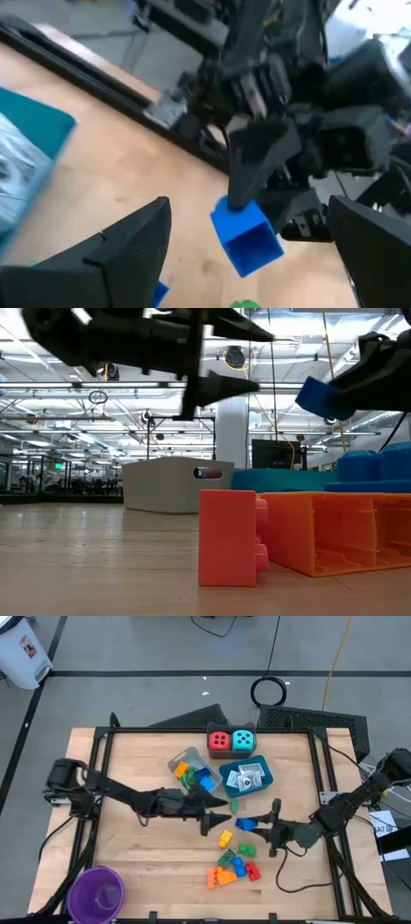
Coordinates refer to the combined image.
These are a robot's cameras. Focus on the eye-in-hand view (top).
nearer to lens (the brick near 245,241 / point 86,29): brick near 245,241
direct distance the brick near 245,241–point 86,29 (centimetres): 328.8
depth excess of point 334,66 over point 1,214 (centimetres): 5.8
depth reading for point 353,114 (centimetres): 21.8
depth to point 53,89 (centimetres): 44.9
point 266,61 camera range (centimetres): 20.5
